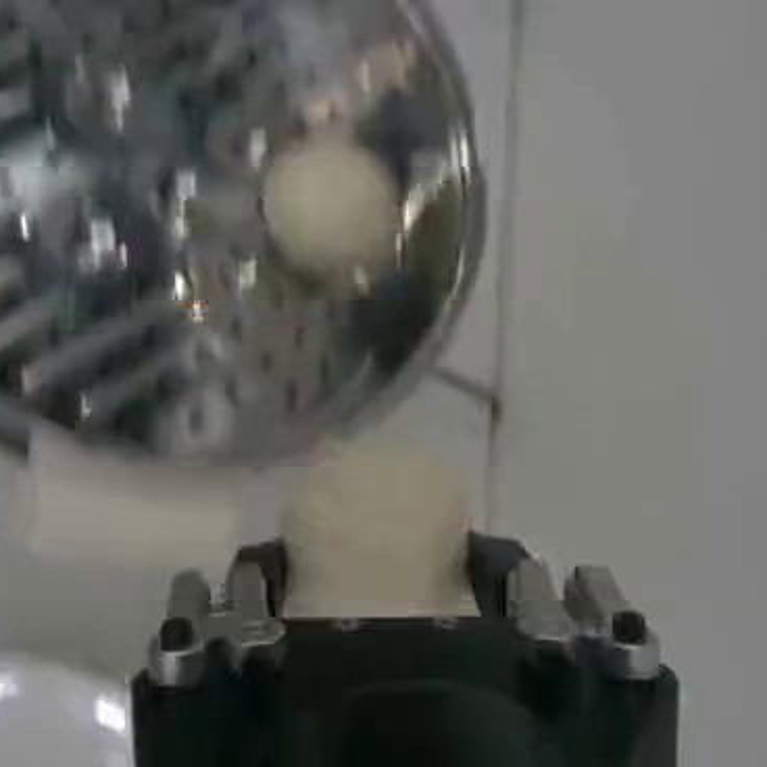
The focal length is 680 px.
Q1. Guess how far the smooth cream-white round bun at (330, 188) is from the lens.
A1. 343 mm

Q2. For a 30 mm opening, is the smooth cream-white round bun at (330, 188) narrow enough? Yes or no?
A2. no

